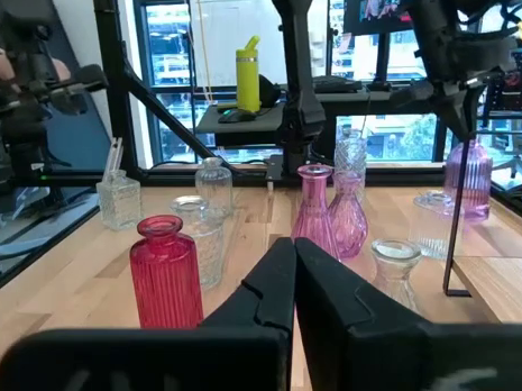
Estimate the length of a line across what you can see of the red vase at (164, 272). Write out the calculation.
Physical size: about 4.8 cm
Edges: (133, 276), (196, 269)
Size in pixels = sqrt((196 - 133)^2 + (276 - 269)^2) = 63 px
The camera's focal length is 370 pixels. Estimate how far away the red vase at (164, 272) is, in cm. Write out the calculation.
Distance from the camera = focal length * physical size / size in pixels = 370 * 4.8 / 63 = 28.2 cm
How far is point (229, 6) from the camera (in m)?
3.005
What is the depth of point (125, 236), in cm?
56.1
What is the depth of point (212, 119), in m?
1.159
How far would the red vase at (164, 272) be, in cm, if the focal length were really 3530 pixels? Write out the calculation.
Distance from the camera = focal length * physical size / size in pixels = 3530 * 4.8 / 63 = 269.0 cm
